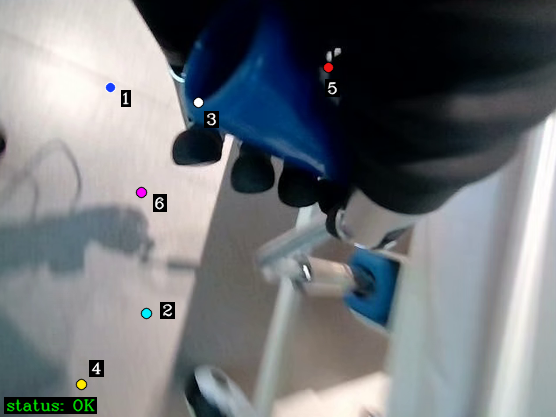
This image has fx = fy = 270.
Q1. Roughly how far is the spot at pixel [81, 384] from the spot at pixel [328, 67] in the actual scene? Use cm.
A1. 56.6

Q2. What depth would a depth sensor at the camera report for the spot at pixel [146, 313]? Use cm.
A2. 46.9

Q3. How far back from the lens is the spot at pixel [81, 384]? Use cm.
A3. 41.8

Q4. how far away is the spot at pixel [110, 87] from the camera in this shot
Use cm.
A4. 41.8

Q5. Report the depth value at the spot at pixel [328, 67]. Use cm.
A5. 6.3

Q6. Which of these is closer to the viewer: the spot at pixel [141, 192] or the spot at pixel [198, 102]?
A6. spot at pixel [198, 102]

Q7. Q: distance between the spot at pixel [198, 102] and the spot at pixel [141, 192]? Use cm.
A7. 43.7

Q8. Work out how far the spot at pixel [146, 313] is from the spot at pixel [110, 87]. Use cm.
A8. 36.2

